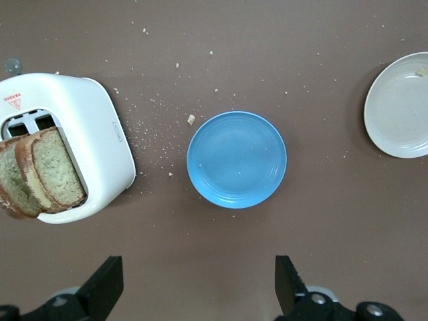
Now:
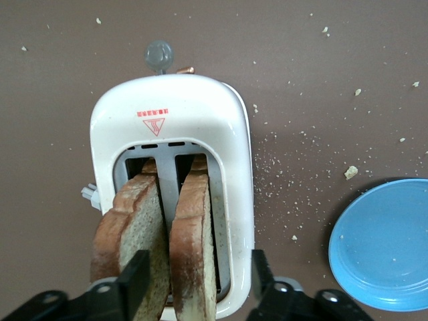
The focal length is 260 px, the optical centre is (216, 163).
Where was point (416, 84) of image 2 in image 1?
[211, 52]
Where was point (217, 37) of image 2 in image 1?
[78, 49]
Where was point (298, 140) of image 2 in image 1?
[151, 106]
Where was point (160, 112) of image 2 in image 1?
[16, 95]
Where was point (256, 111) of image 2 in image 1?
[117, 92]
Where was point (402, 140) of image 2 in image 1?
[216, 90]
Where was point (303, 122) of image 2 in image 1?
[150, 92]
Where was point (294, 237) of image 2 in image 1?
[170, 174]
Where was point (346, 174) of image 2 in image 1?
[188, 121]
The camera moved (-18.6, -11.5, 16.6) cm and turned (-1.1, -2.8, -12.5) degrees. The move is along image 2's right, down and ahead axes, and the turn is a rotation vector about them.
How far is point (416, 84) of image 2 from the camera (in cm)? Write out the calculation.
In image 1: (211, 52)
Lens distortion: small
Corrected for the turn = (211, 52) rotated by (1.1, 2.8, 12.5) degrees = (249, 49)
Disparity in x = 249 - 416 = -167 px
Pixels from centre = 249 - 216 = 33 px
Depth = (focal length * move right - pixels from centre * move ahead) / disparity = (260 * (-18.6) - 33 * 16.6) / (-167) = (-4836 - 547.8) / (-167) = -5383.8 / (-167) = 32.2 cm
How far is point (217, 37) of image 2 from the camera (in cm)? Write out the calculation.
In image 1: (78, 49)
Lens distortion: small
Corrected for the turn = (78, 49) rotated by (1.1, 2.8, 12.5) degrees = (120, 20)
Disparity in x = 120 - 217 = -97 px
Pixels from centre = 120 - 216 = -96 px
Depth = (focal length * move right - pixels from centre * move ahead) / disparity = (260 * (-18.6) - (-96) * 16.6) / (-97) = (-4836 - (-1593.6)) / (-97) = -3242.4 / (-97) = 33.4 cm
